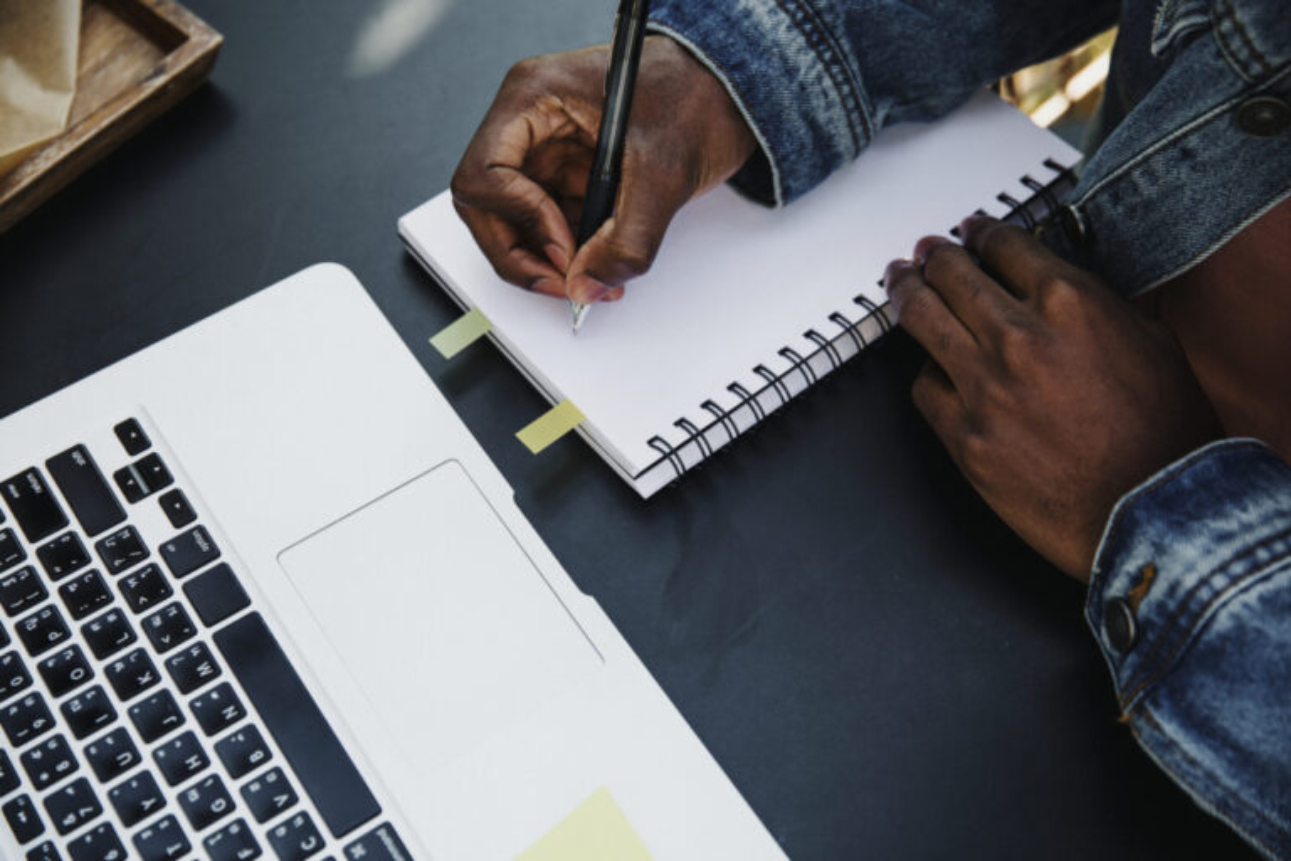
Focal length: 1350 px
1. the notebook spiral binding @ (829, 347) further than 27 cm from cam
Yes
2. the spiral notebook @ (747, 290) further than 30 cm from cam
Yes
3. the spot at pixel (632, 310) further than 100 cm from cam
No
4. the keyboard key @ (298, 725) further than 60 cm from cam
No
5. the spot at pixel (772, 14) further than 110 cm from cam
No
